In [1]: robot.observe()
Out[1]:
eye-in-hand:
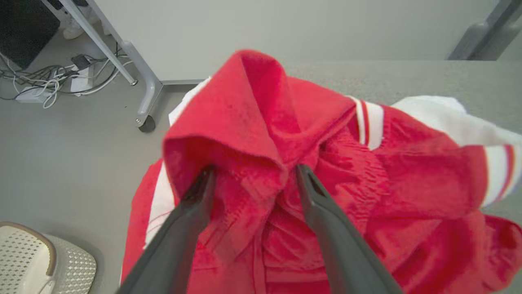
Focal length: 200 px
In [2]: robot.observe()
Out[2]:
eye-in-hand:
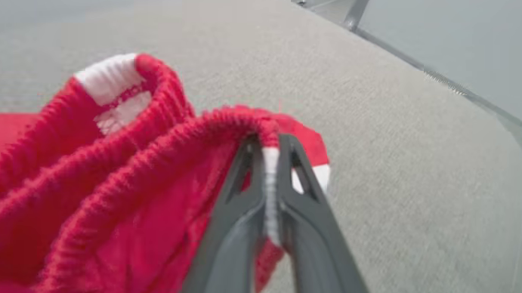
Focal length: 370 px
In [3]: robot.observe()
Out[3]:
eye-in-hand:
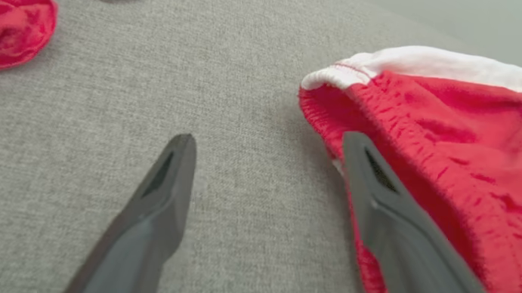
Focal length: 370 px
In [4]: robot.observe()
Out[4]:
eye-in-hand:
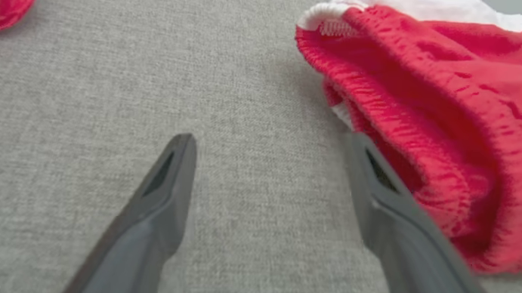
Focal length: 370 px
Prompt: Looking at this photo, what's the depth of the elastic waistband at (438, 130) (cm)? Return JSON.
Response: {"estimate_cm": 12.4}

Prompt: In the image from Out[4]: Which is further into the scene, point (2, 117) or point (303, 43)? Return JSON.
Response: {"estimate": "point (303, 43)"}

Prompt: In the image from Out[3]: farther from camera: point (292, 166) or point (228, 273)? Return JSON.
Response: {"estimate": "point (292, 166)"}

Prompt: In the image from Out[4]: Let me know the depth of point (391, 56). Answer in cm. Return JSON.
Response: {"estimate_cm": 13.4}

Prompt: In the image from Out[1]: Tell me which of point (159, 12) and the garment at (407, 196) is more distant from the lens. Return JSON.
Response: {"estimate": "point (159, 12)"}

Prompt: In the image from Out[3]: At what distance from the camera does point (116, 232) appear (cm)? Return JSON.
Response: {"estimate_cm": 7.7}

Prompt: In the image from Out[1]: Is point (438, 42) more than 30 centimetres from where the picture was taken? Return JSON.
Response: {"estimate": true}

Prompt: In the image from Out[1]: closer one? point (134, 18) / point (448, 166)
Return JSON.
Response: {"estimate": "point (448, 166)"}

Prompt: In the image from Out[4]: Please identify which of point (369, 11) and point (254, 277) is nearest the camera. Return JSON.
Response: {"estimate": "point (254, 277)"}

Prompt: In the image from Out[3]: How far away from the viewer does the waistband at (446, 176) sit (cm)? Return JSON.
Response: {"estimate_cm": 12.0}

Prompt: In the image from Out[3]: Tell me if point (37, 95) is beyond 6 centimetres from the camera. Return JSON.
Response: {"estimate": true}

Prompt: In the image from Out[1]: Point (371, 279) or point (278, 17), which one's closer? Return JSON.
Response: {"estimate": "point (371, 279)"}

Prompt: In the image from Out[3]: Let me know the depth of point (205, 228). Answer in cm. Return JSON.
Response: {"estimate_cm": 13.4}

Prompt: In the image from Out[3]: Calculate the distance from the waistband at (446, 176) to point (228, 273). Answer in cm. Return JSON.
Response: {"estimate_cm": 7.9}

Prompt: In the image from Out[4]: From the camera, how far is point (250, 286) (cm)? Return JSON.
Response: {"estimate_cm": 11.1}

